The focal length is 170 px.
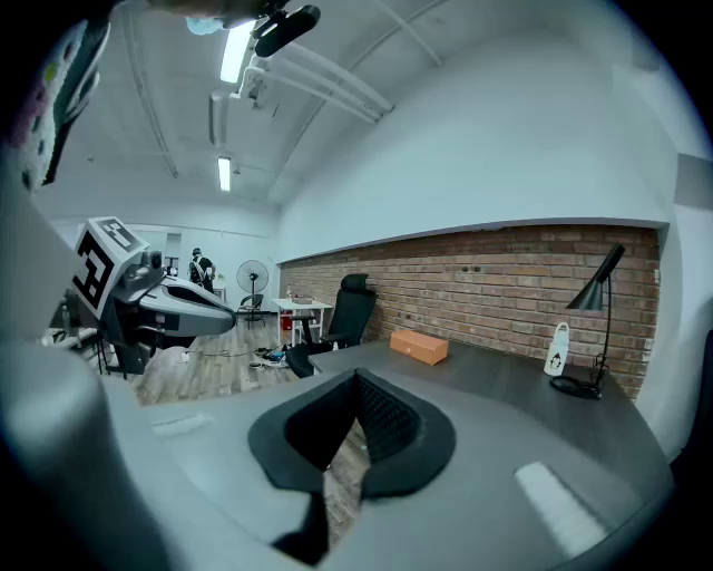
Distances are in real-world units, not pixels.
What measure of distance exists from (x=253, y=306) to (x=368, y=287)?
2717mm

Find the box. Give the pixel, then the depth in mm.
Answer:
(420, 348), 705 mm

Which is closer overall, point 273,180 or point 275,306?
point 273,180

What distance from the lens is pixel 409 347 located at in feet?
2.473

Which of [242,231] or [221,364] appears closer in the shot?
[221,364]

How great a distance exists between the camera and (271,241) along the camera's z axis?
4.057 metres

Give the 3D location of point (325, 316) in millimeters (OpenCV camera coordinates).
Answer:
(-407, 409, 2219)

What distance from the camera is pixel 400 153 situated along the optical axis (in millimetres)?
1152

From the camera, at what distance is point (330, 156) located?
208.9 centimetres

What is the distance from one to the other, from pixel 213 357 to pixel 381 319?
2.175 m

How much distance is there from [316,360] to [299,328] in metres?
2.018

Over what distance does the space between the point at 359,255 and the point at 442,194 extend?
39.68 inches

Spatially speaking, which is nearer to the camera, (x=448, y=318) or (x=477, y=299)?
(x=477, y=299)

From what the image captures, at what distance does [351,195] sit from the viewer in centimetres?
165.4

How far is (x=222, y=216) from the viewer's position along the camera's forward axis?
131.67 inches

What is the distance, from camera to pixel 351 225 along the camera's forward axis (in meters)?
1.627

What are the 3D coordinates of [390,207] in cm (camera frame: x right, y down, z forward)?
(27.0, -61.2, 124.6)

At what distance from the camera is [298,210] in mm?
2939
